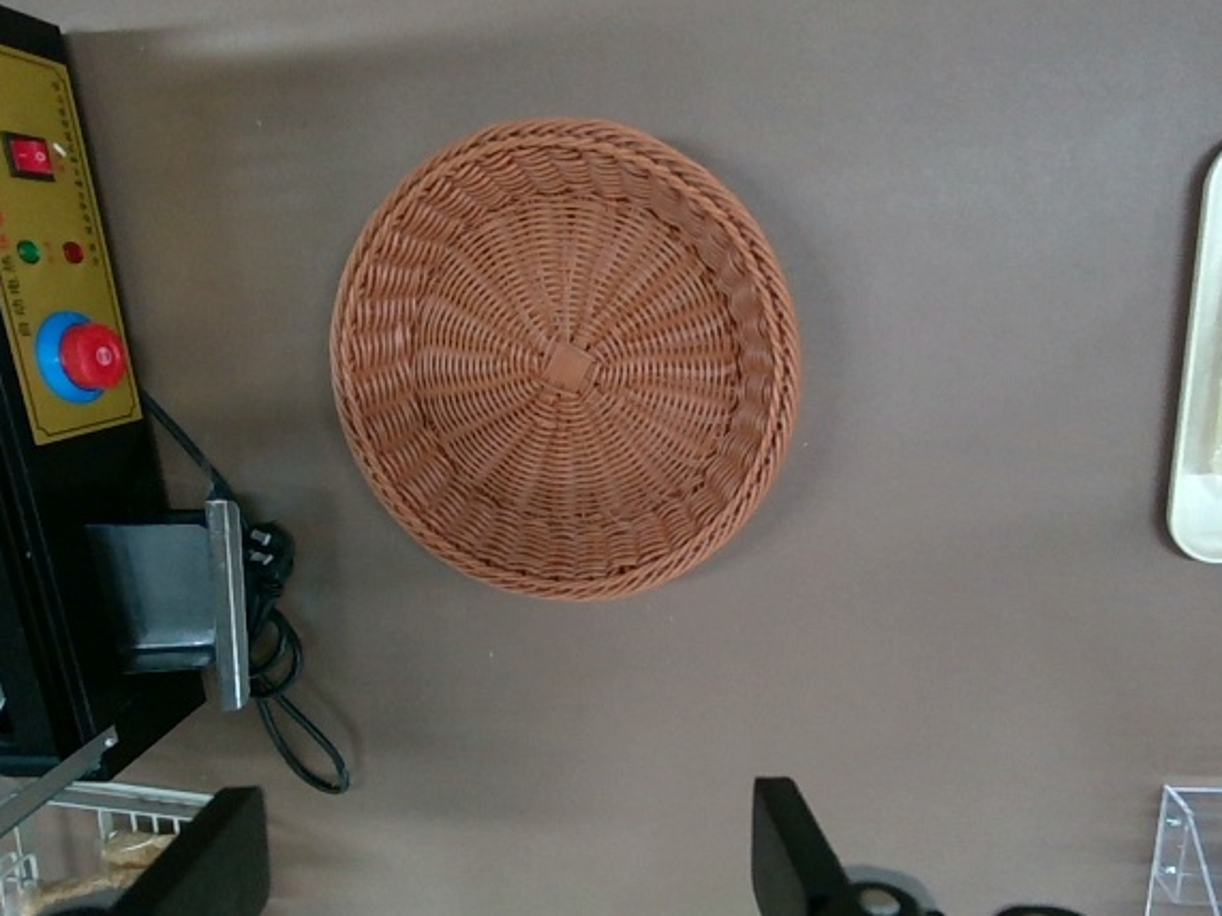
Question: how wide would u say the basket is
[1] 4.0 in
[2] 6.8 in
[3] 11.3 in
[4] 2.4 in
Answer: [3] 11.3 in

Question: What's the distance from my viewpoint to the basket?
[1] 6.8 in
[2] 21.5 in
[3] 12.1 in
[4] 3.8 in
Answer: [2] 21.5 in

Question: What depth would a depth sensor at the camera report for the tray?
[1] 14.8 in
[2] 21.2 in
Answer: [2] 21.2 in

